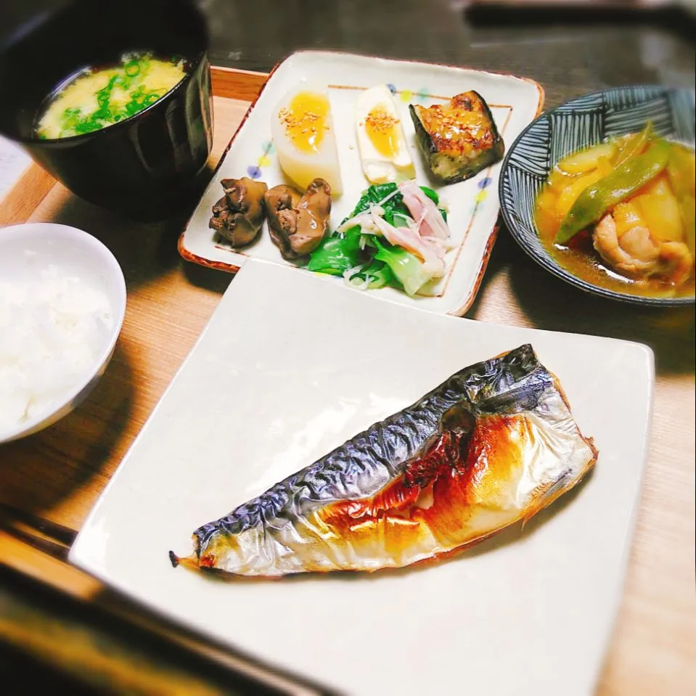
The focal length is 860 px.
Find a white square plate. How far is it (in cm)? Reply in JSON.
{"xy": [341, 97], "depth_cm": 53.7}
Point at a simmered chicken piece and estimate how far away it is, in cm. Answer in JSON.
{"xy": [641, 250], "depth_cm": 41.1}
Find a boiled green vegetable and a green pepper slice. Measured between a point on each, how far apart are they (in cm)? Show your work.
Boiled green vegetable: pixel (371, 249), depth ≈ 45.8 cm
Green pepper slice: pixel (612, 189), depth ≈ 42.2 cm
Offset in the image plane ≈ 12.0 cm
Depth offset = 45.8 - 42.2 = 3.6 cm
Straight-line distance = √(offset in the image plane² + depth offset²) = √(12.0² + 3.6²) = 12.5 cm
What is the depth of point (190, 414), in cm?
39.1
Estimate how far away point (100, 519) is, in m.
0.363
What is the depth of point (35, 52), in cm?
45.4
